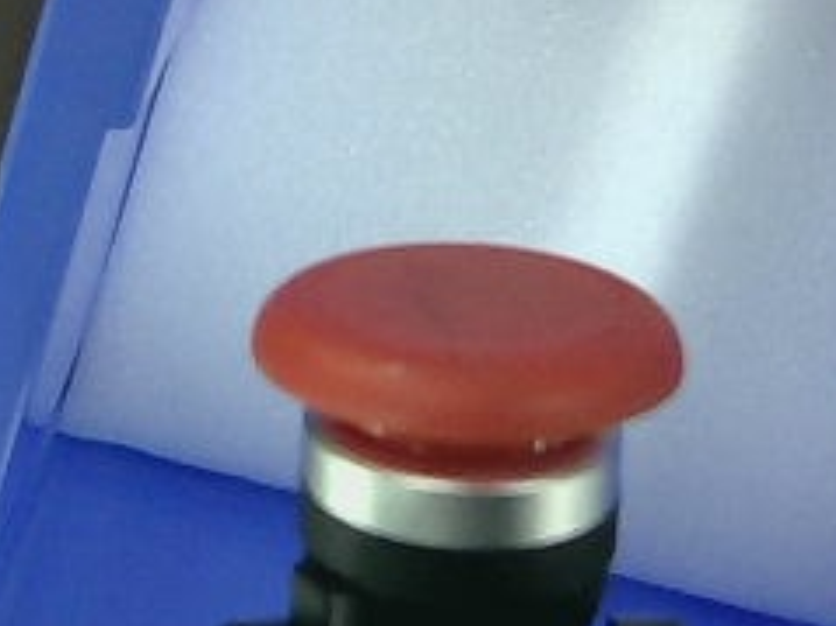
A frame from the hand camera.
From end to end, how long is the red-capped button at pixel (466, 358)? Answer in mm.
It measures roughly 38 mm.

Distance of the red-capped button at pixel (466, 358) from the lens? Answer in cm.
Maybe 14.0 cm.

